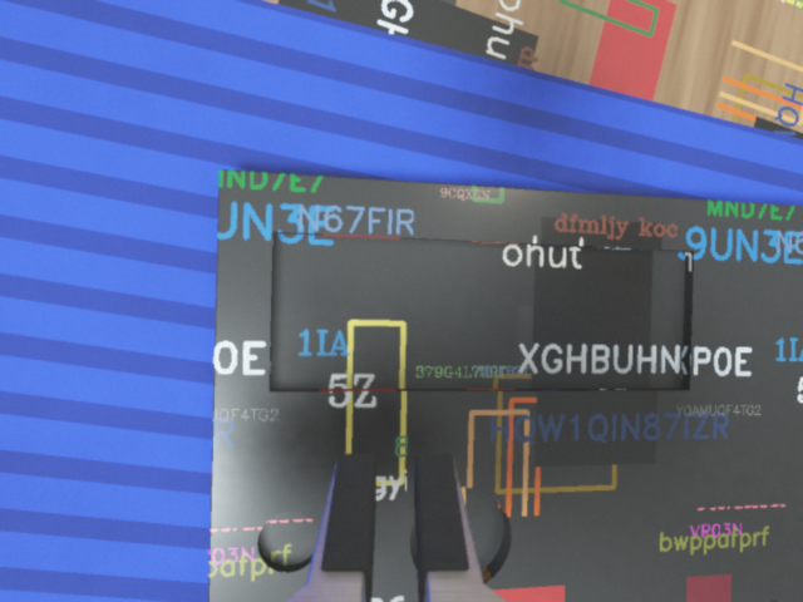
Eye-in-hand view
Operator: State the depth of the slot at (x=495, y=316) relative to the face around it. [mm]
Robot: Approx. 4 millimetres.
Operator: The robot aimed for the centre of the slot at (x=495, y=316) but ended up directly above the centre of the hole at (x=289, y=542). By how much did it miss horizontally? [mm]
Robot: Approx. 86 millimetres.
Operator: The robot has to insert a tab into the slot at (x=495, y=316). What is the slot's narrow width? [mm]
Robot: Approx. 44 millimetres.
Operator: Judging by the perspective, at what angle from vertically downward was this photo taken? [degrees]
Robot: Approx. 9 degrees.
